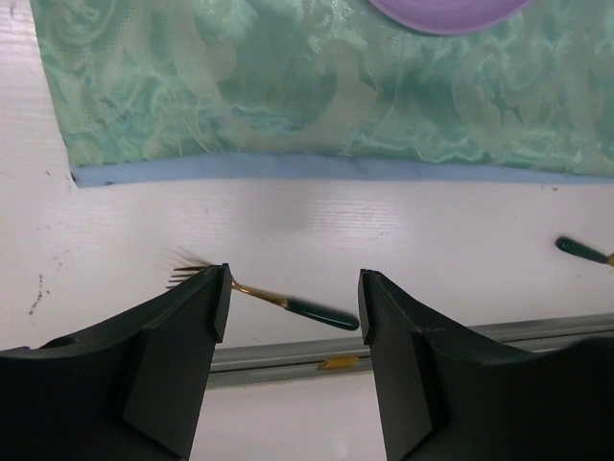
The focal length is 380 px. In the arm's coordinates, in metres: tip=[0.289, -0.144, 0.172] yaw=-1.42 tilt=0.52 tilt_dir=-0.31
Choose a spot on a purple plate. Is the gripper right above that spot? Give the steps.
Purple plate: pixel (434, 16)
Where the gripper would land: (248, 173)
Offset right in the image ~ 0.133 m
Offset up in the image ~ 0.109 m
Image right, in the arm's axes = (cos(yaw), sin(yaw)) = (cos(-1.42), sin(-1.42)) = (0.150, -0.989)
Image up, in the arm's axes = (-sin(yaw), cos(yaw)) = (0.989, 0.150)
Move = offset right * image right + offset up * image up = 0.133 * (0.150, -0.989) + 0.109 * (0.989, 0.150) = (0.128, -0.115) m
New position = tip + move = (0.289, -0.144) + (0.128, -0.115) = (0.417, -0.259) m
Length of the move = sqrt(0.128**2 + (-0.115)**2) = 0.172 m
Lined up (within 0.02 m)? 0.172 >= 0.02, so no
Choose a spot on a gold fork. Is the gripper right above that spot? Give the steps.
Gold fork: pixel (318, 312)
Where the gripper would land: (248, 173)
Offset right in the image ~ 0.060 m
Offset up in the image ~ -0.142 m
Image right, in the arm's axes = (cos(yaw), sin(yaw)) = (cos(-1.42), sin(-1.42)) = (0.150, -0.989)
Image up, in the arm's axes = (-sin(yaw), cos(yaw)) = (0.989, 0.150)
Move = offset right * image right + offset up * image up = 0.060 * (0.150, -0.989) + (-0.142) * (0.989, 0.150) = (-0.131, -0.081) m
New position = tip + move = (0.289, -0.144) + (-0.131, -0.081) = (0.158, -0.225) m
Length of the move = sqrt((-0.131)**2 + (-0.081)**2) = 0.154 m
Lined up (within 0.02 m)? 0.154 >= 0.02, so no
